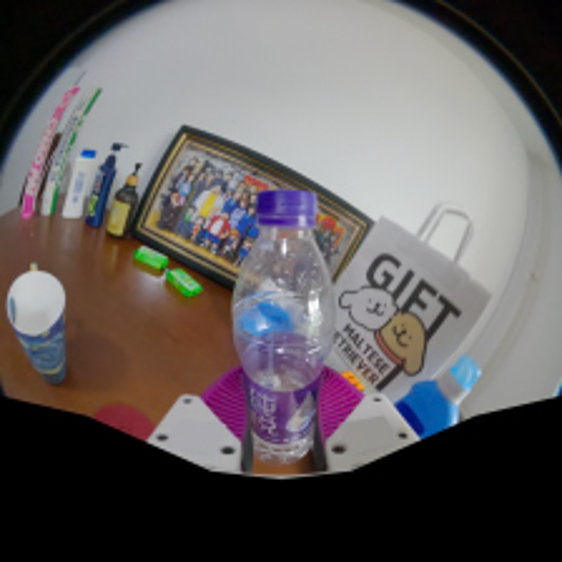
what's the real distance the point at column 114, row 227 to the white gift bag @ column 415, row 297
~27.6 inches
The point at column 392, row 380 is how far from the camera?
~13.7 inches
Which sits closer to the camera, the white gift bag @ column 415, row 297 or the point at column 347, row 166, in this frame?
the white gift bag @ column 415, row 297
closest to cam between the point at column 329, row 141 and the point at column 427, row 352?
the point at column 427, row 352
